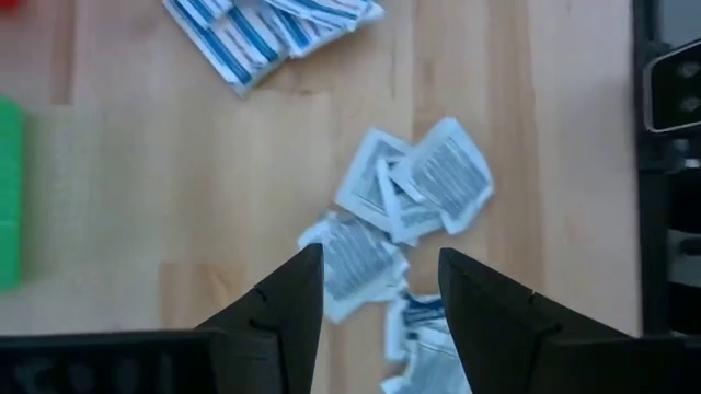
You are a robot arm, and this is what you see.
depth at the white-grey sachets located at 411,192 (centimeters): 19.0
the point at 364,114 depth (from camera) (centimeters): 20.1
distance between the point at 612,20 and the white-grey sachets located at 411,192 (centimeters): 17.9
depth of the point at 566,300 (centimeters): 21.0
